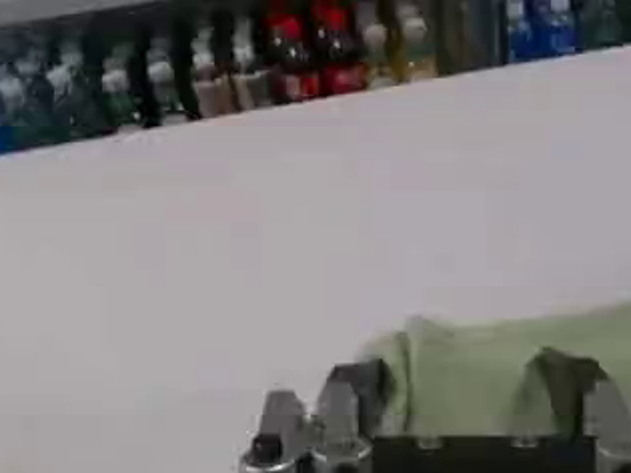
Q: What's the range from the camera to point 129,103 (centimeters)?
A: 114.0 centimeters.
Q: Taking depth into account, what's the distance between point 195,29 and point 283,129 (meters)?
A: 0.918 meters.
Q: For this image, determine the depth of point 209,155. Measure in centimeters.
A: 39.1 centimeters.
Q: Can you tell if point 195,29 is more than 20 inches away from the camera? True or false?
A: True.
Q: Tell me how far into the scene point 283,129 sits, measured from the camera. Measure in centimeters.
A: 40.2 centimeters.
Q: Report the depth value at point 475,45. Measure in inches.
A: 41.3 inches.
